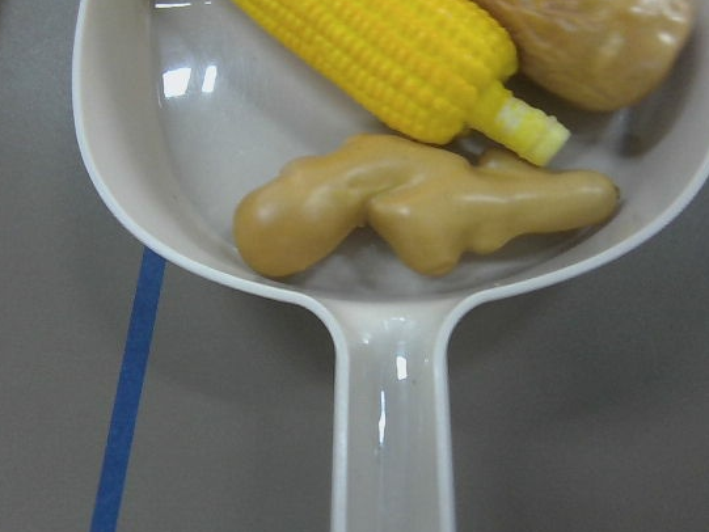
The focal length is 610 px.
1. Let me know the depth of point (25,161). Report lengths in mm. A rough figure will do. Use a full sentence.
The camera is separated from point (25,161) by 255 mm.
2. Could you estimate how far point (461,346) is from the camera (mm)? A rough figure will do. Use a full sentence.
Point (461,346) has a depth from the camera of 229 mm.
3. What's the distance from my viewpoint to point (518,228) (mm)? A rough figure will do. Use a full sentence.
The distance between the camera and point (518,228) comes out to 202 mm.
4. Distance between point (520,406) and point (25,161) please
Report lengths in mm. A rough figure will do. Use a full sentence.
Going straight from point (520,406) to point (25,161) covers 224 mm.
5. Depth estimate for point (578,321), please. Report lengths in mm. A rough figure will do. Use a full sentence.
The scene depth at point (578,321) is 228 mm.
